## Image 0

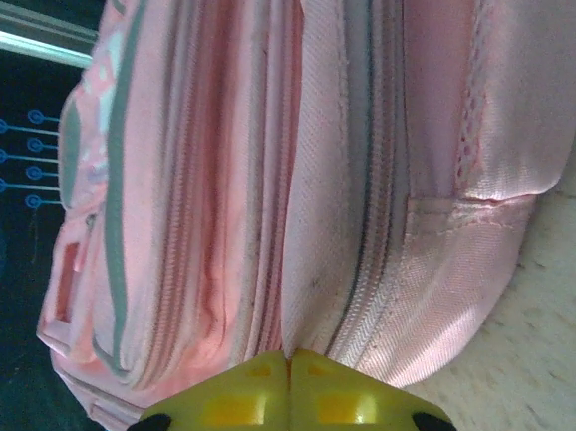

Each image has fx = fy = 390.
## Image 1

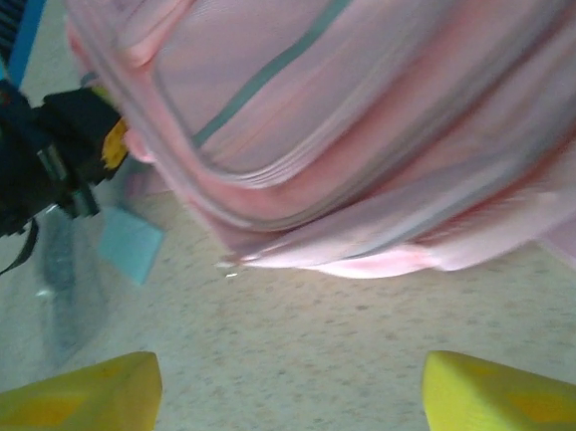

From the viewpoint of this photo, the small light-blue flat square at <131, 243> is 361 mm away.
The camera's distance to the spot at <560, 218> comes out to 168 mm.
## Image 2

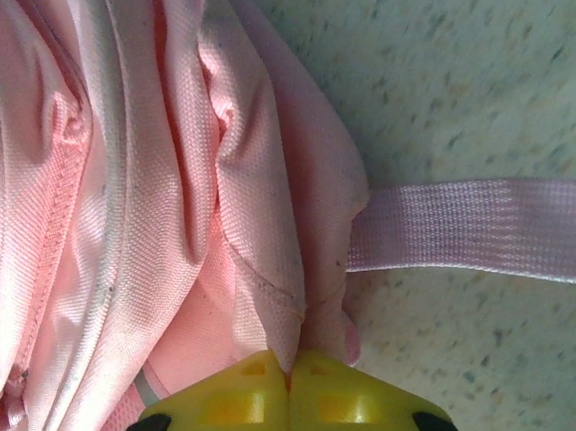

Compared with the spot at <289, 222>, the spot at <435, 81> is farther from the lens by 24 mm.
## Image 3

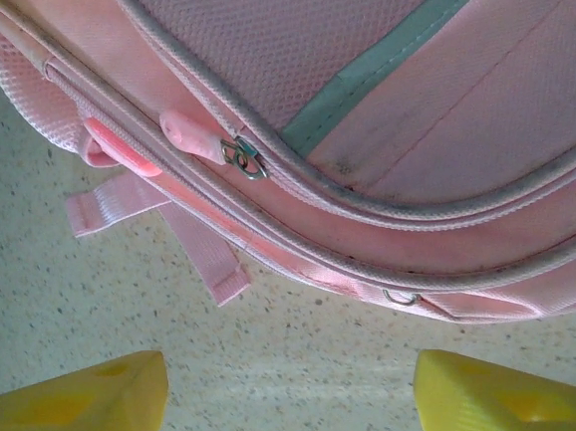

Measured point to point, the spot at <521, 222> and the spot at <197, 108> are 91 mm apart.
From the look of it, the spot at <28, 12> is 138 mm from the camera.
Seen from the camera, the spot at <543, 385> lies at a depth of 70 mm.
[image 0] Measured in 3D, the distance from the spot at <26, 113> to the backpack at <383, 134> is 561 mm.
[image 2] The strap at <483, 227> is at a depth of 111 mm.
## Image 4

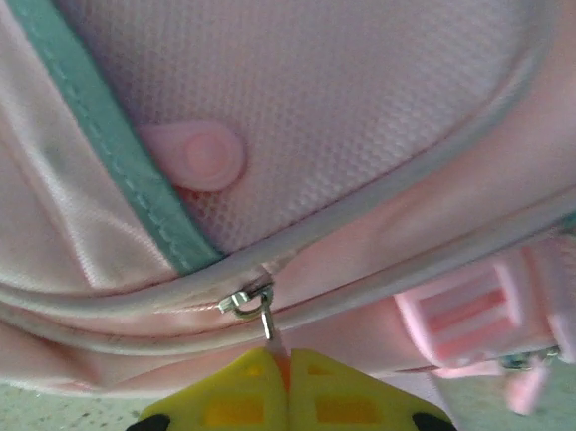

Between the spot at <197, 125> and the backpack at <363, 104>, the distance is 36 mm.
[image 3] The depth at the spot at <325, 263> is 115 mm.
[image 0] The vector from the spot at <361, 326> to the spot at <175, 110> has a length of 82 mm.
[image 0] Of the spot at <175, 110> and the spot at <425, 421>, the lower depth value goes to the spot at <425, 421>.
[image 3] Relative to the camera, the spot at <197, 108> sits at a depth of 114 mm.
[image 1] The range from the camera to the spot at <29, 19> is 627 mm.
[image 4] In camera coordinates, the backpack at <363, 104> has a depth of 86 mm.
